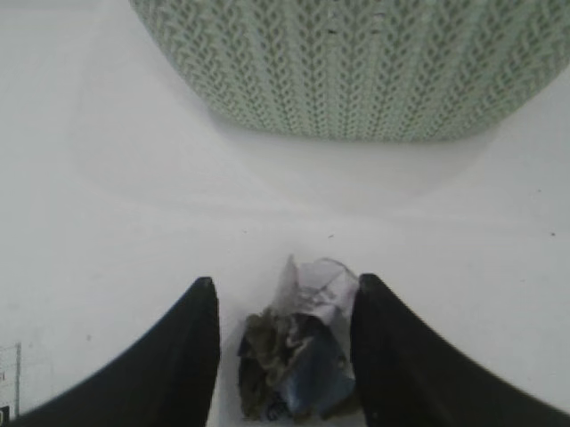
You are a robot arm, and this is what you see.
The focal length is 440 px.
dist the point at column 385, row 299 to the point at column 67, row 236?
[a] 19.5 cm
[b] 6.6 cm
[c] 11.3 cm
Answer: c
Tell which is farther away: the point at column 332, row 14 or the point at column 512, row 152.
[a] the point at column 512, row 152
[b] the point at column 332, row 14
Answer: a
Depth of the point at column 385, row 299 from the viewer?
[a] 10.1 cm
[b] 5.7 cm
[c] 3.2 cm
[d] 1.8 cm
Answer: a
